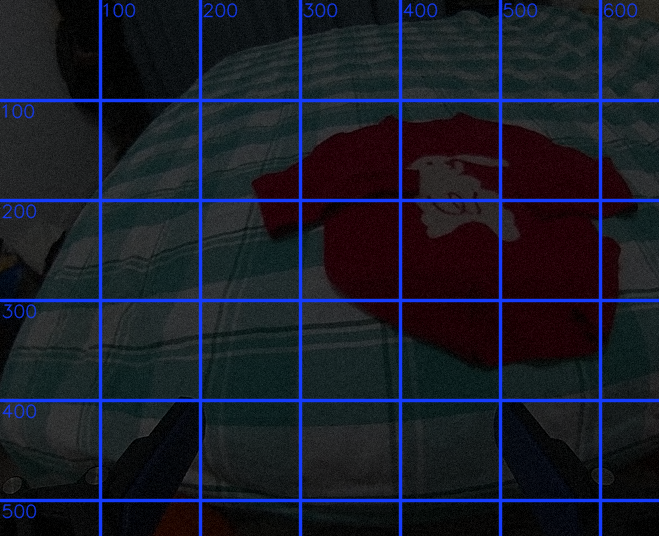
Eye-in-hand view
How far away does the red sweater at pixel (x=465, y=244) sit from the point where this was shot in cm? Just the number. 33.5
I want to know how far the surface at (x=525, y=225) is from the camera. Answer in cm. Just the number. 34.5
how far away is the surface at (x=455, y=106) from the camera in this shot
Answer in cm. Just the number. 58.7
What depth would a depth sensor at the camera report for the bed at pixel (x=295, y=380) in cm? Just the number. 27.8
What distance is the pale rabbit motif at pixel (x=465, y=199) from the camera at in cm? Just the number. 39.0
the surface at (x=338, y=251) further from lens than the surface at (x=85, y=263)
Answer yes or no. No
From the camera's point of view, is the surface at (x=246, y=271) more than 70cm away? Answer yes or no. No
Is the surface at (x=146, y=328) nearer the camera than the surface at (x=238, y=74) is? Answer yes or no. Yes
